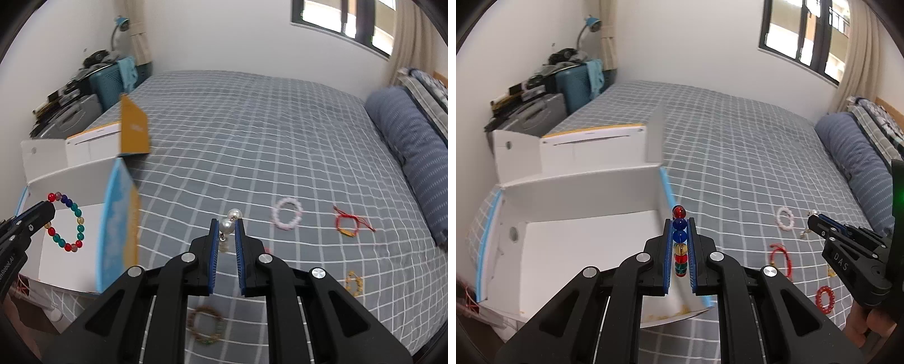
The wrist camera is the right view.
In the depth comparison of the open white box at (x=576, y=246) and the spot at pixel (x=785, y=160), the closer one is the open white box at (x=576, y=246).
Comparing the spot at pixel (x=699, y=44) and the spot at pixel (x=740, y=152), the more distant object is the spot at pixel (x=699, y=44).
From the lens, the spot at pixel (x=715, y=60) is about 898 millimetres away.
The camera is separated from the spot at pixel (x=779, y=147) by 690 millimetres.
